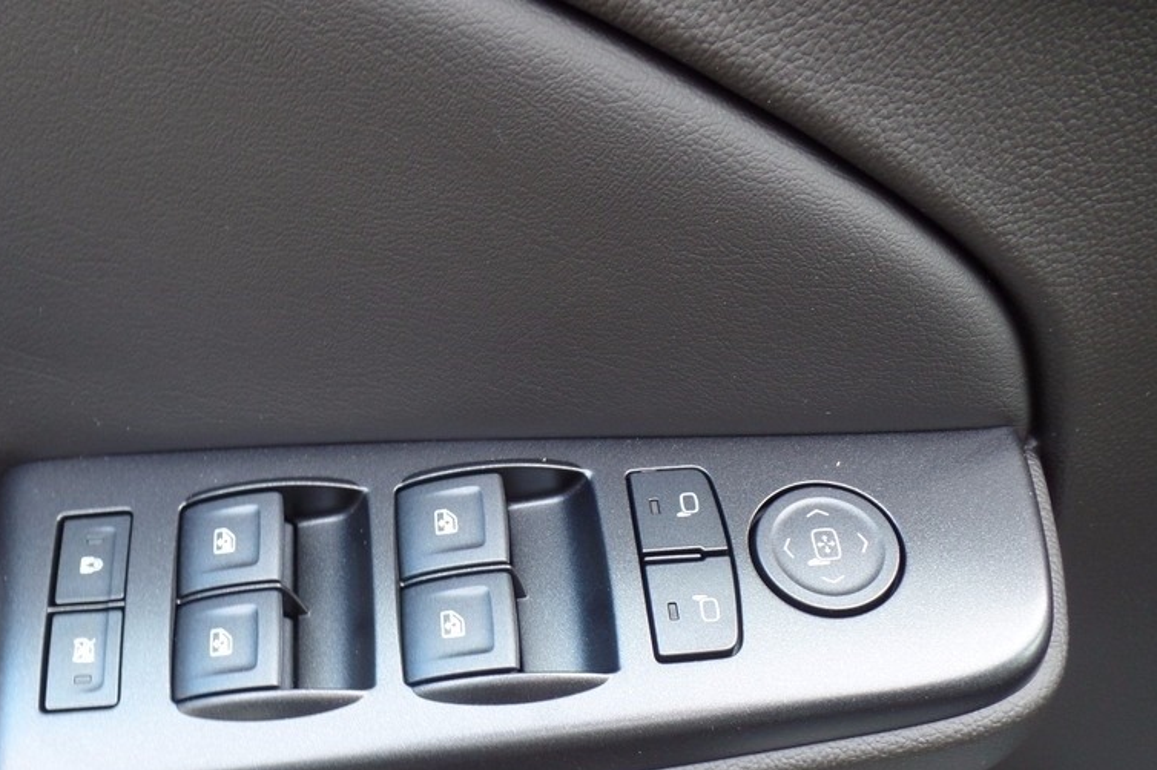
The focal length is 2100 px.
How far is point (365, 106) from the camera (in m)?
0.403
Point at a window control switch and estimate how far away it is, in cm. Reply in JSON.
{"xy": [459, 628], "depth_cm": 44.6}
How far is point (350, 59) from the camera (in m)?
0.397
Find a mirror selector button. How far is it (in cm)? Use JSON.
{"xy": [827, 549], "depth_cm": 44.7}
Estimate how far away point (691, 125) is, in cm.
40.1
